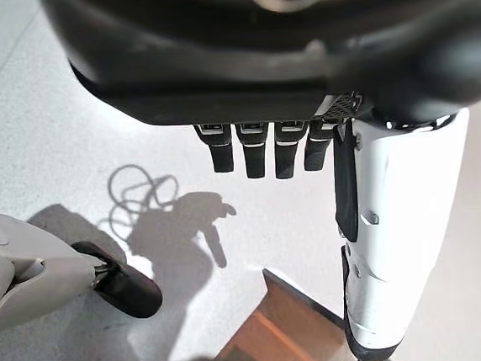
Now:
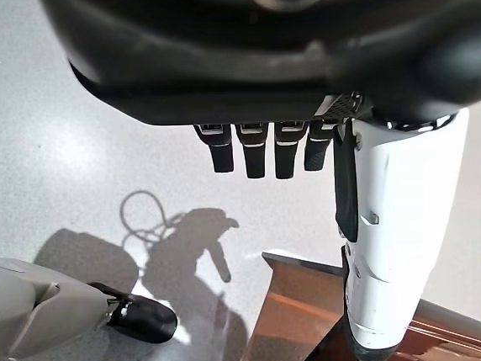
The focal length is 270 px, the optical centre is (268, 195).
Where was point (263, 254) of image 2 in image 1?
[264, 270]
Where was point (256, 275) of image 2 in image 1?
[249, 288]
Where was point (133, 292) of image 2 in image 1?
[128, 258]
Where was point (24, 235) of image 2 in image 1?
[53, 165]
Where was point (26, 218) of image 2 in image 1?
[61, 150]
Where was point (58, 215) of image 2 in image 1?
[90, 159]
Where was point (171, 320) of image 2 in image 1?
[153, 300]
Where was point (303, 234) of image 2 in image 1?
[310, 265]
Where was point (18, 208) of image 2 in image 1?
[58, 138]
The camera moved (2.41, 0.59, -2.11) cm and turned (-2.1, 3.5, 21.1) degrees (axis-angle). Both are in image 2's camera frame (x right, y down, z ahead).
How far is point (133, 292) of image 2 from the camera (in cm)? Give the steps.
Same point in image 1: (128, 258)
Lens distortion: small
Corrected for the turn = (128, 258) rotated by (2.1, -3.5, -21.1) degrees = (140, 300)
Disparity in y = 300 - 292 = 8 px, too small to triangulate
Estimated depth ~ 50.1 cm
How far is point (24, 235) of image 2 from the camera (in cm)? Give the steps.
Same point in image 1: (53, 165)
Lens distortion: small
Corrected for the turn = (53, 165) rotated by (2.1, -3.5, -21.1) degrees = (27, 240)
Disparity in y = 240 - 235 = 5 px, too small to triangulate
Estimated depth ~ 47.2 cm
